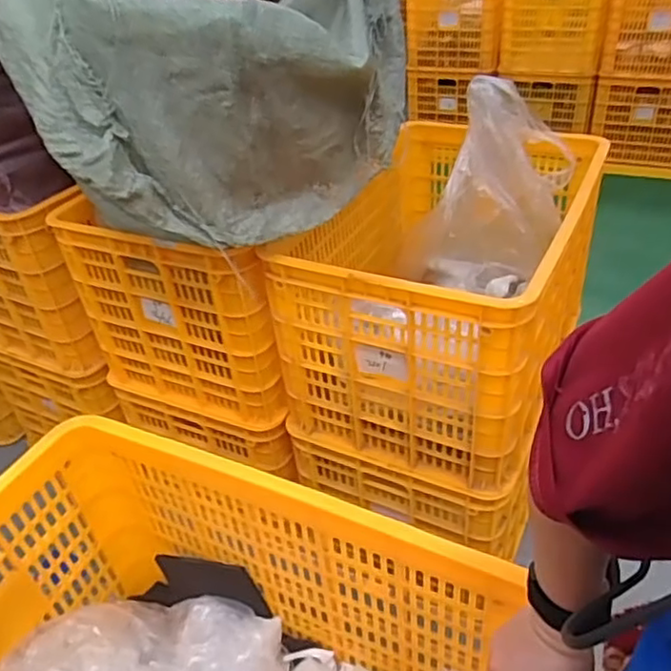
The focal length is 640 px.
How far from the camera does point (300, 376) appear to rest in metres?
1.068

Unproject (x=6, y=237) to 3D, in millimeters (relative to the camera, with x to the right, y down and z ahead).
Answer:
(-598, -177, 1157)

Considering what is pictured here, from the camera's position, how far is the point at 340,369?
3.329 ft

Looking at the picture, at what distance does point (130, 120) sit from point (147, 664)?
675mm

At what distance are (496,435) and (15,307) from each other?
0.990 meters

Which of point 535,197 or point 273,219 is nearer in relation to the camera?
point 273,219

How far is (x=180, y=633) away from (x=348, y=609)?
0.810ft

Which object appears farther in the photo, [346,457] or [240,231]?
[346,457]

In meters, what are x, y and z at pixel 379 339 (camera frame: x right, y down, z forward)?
(0.065, 0.006, 0.934)

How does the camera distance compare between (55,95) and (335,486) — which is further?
(335,486)

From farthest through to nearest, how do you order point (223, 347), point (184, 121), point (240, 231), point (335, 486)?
point (335, 486)
point (223, 347)
point (240, 231)
point (184, 121)

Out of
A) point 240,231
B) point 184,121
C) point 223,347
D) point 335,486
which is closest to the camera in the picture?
point 184,121

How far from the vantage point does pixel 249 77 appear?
739 mm

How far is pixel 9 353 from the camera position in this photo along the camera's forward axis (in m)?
1.441

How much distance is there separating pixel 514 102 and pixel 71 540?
101.9cm

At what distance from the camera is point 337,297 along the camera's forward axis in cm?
93.4

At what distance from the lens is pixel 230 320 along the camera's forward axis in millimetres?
1039

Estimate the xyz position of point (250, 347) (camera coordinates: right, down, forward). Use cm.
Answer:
(-14.3, 2.0, 106.8)

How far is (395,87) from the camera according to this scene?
37.63 inches

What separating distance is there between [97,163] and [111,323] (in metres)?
0.482

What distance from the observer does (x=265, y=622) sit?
820mm

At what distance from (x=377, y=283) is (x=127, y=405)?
2.373 ft

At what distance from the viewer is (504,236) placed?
1.256 metres
